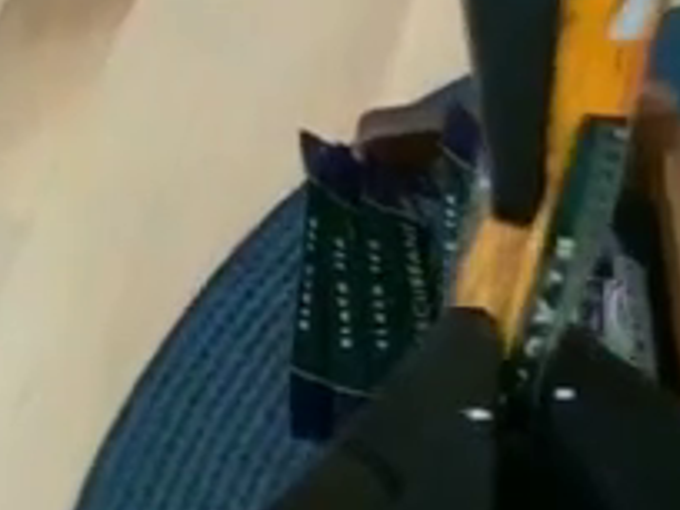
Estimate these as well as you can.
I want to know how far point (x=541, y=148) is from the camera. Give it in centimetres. Looks like 10.4 cm.
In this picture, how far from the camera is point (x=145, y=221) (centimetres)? Roughly 31.8 cm from the viewpoint.
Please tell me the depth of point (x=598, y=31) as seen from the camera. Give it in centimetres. Estimated at 10.1 cm.
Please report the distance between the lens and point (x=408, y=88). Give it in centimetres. I'd estimate 32.1 cm.
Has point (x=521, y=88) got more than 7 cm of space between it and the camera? yep
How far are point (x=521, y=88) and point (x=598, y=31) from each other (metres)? roughly 0.009 m
